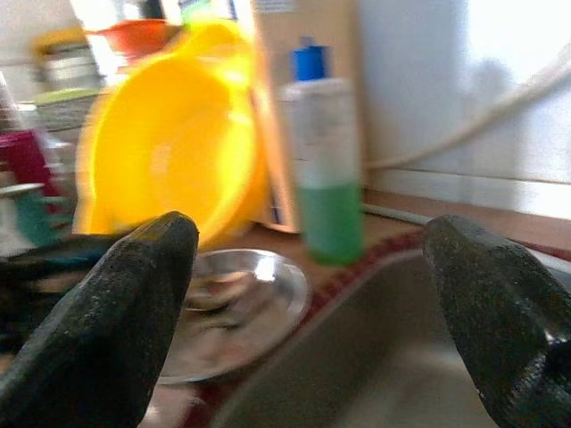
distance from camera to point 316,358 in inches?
12.4 inches.
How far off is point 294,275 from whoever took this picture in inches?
12.6 inches.
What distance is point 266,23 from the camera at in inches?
12.8 inches.
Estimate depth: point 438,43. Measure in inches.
15.3 inches.
